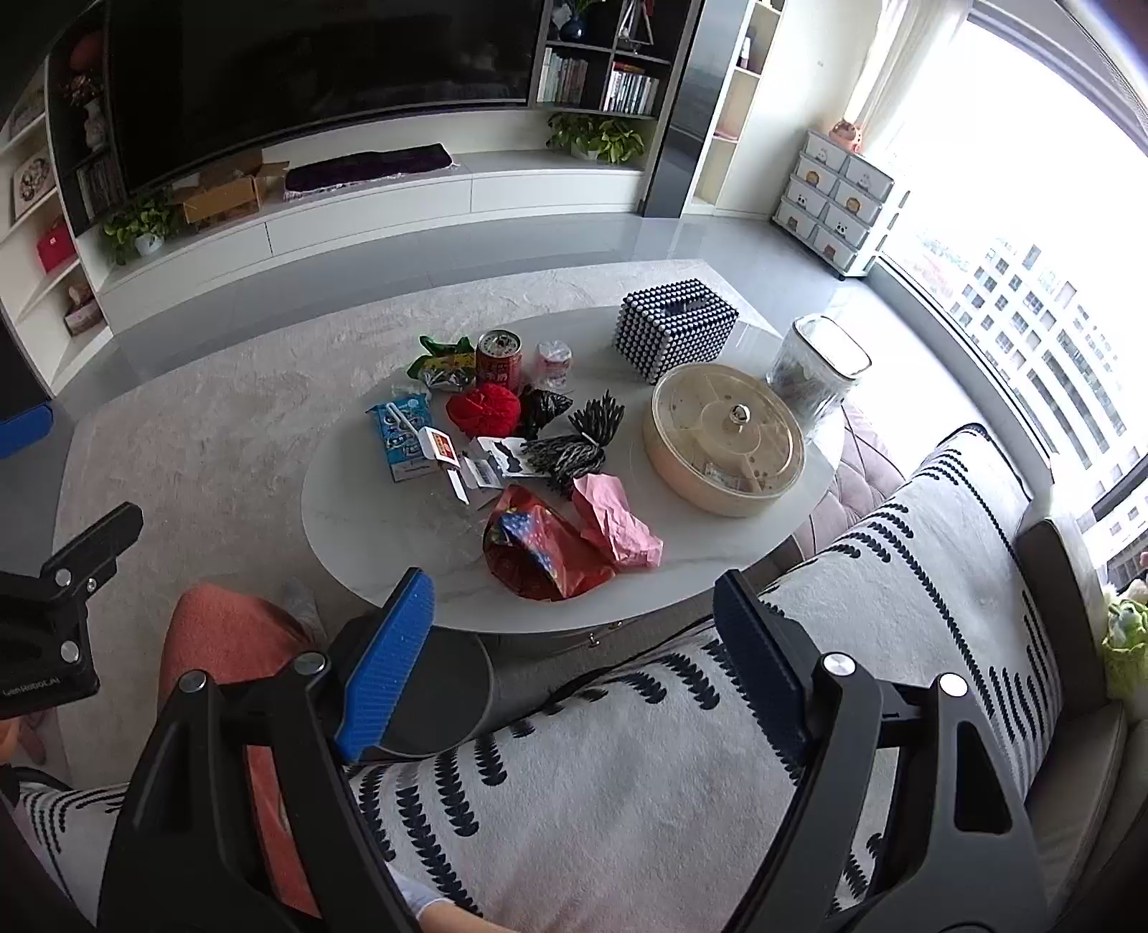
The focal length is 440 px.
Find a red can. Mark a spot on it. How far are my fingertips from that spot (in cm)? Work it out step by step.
Where the fingertips would meet: pixel (576, 583), depth ≈ 12.9 cm
Red can: pixel (500, 348), depth ≈ 57.2 cm
Ahead = object depth − fingertip depth = 57.2 − 12.9 = 44.3 cm
Right of the fingertips ≈ -9.8 cm
Down from the fingertips ≈ -18.8 cm
Distance = √(ahead² + right² + down²) = √(44.3² + (-9.8)² + (-18.8)²) = 49.1 cm
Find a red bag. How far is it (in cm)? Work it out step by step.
Position in the image: (536, 552)
Edge pixels: (491, 514), (582, 592)
Apparent span = √((582 − 491)² + (592 − 514)²) = 120 px
True span ≈ 12.8 cm
Distance from the camera = focal length × true span ÷ apparent span = 440 × 12.8 ÷ 120 = 46.9 cm
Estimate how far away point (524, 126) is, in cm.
169.5
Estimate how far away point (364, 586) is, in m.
0.446
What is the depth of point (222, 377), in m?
1.042
